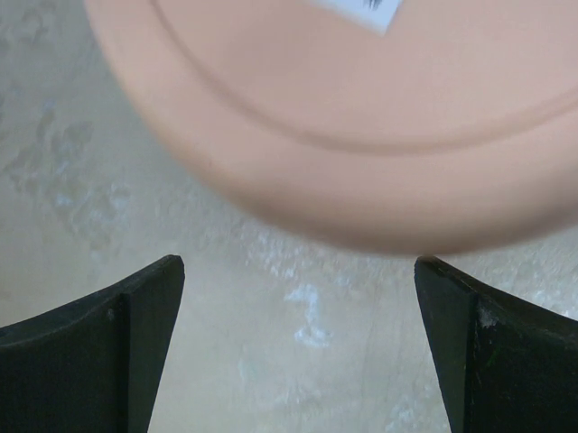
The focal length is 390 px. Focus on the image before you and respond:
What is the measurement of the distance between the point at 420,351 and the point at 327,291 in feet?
0.310

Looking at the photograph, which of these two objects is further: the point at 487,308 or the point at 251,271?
the point at 251,271

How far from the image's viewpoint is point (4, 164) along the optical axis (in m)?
0.449

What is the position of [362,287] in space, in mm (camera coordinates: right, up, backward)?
(65, -62, -340)

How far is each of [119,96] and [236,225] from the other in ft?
0.593

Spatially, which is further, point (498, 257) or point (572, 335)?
point (498, 257)

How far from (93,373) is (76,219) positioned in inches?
15.33

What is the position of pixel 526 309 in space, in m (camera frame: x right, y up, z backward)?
(0.057, -0.023, -0.091)

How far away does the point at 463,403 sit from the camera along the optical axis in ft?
0.345

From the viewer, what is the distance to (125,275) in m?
0.412

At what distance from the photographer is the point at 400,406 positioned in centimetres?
33.7

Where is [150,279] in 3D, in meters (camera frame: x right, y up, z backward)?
(-0.041, -0.019, -0.117)

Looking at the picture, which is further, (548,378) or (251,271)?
(251,271)

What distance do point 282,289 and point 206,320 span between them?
0.087m

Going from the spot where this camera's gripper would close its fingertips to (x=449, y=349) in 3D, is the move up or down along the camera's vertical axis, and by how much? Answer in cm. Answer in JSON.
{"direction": "down", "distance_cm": 2.3}

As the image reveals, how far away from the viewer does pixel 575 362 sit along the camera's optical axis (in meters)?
0.063

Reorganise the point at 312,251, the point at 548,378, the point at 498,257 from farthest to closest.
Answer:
the point at 312,251 → the point at 498,257 → the point at 548,378

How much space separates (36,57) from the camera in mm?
427

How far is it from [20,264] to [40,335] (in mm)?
459

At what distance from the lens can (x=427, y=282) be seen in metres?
0.136

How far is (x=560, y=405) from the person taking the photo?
67 millimetres

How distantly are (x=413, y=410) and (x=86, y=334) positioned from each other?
32.8 centimetres

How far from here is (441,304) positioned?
123 mm

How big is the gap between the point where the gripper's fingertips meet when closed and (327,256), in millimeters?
201

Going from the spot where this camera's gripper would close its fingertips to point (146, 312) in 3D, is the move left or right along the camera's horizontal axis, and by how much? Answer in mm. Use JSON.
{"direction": "left", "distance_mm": 45}

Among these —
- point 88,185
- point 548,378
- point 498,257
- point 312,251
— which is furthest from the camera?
point 88,185

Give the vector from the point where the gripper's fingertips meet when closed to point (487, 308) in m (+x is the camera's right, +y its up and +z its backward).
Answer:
(0.045, -0.005, 0.056)
